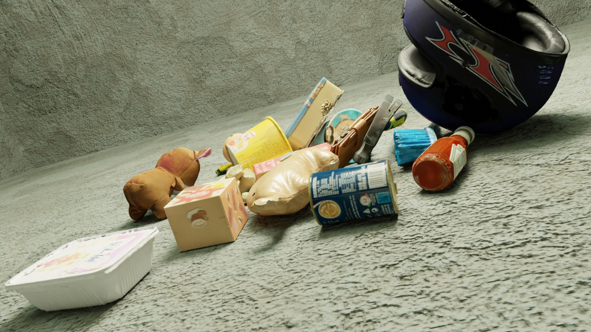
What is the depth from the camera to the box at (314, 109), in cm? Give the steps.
Edge pixels: (333, 83), (291, 147)
True size parallel to the image plane ≈ 16.8 cm
Apparent size = √((333 − 291)² + (147 − 83)²) = 77 px
Focal length ≈ 420 px
Distance = focal length × true size / apparent size = 420 × 16.8 / 77 = 91.6 cm
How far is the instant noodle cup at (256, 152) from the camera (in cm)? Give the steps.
Edge pixels: (235, 175), (288, 141)
True size parallel to the image plane ≈ 13.3 cm
Apparent size = √((288 − 235)² + (175 − 141)²) = 63 px
Distance = focal length × true size / apparent size = 420 × 13.3 / 63 = 88.7 cm
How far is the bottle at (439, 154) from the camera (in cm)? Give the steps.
Edge pixels: (418, 185), (473, 131)
True size parallel to the image plane ≈ 12.4 cm
Apparent size = √((473 − 418)² + (185 − 131)²) = 77 px
Distance = focal length × true size / apparent size = 420 × 12.4 / 77 = 67.6 cm
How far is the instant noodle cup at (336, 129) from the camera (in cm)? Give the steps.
Edge pixels: (312, 144), (362, 112)
True size parallel to the image plane ≈ 13.0 cm
Apparent size = √((362 − 312)² + (144 − 112)²) = 59 px
Distance = focal length × true size / apparent size = 420 × 13.0 / 59 = 92.5 cm
